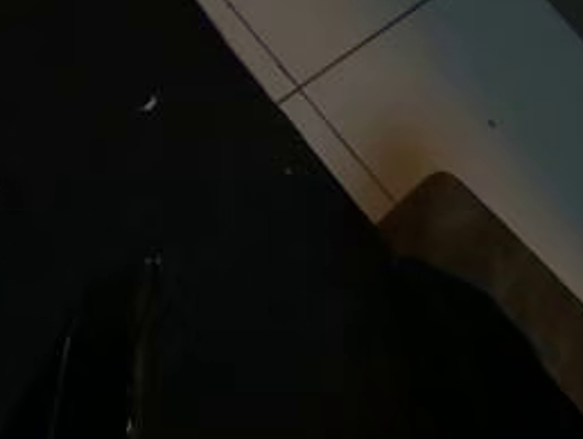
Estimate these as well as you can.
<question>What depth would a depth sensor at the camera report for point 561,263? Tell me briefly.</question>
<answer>Close to 86.8 cm.</answer>
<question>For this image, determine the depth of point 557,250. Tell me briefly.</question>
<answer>87.1 cm, roughly.</answer>
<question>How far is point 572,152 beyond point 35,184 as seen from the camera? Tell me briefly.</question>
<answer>12.0 cm, approximately.</answer>
